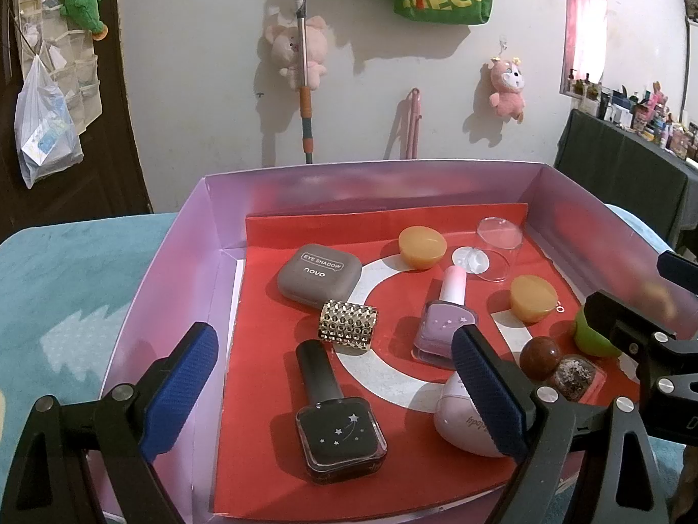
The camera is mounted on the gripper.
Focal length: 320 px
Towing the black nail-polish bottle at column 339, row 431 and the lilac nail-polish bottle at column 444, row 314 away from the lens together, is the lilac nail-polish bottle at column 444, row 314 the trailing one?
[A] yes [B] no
[B] no
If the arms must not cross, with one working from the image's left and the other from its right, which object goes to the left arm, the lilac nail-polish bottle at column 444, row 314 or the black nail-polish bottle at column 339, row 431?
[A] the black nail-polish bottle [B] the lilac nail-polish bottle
[A] the black nail-polish bottle
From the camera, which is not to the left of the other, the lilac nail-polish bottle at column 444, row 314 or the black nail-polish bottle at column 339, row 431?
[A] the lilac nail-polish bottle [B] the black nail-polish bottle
[A] the lilac nail-polish bottle
